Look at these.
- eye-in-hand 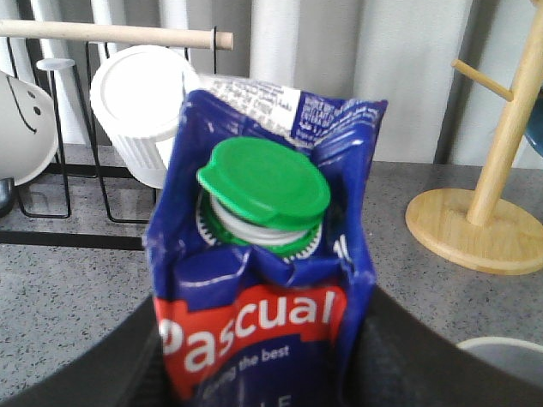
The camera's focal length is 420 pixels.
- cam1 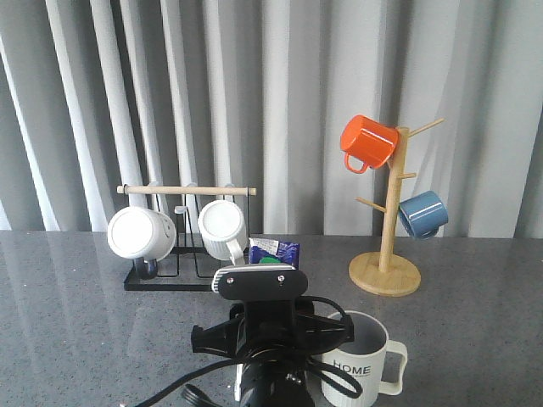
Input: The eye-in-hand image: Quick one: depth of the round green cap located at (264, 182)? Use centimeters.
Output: 8.5
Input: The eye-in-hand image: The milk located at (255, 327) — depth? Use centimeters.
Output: 8.6
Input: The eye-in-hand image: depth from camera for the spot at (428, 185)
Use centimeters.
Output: 50.4
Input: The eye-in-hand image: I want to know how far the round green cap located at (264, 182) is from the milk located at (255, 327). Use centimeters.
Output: 2.9
